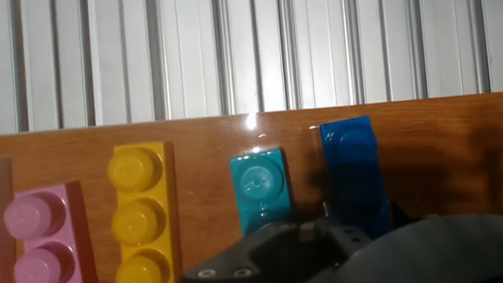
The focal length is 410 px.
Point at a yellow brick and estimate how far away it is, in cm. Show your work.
Position in the image: (141, 168)
Edge pixels: (114, 216), (176, 211)
Apparent size = √((176 − 114)² + (216 − 211)²) = 62 px
True size ≈ 3.8 cm
Distance = focal length × true size ÷ apparent size = 410 × 3.8 ÷ 62 = 25.1 cm
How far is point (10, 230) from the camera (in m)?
0.236
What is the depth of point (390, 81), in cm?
28.9
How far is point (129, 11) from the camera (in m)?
0.283
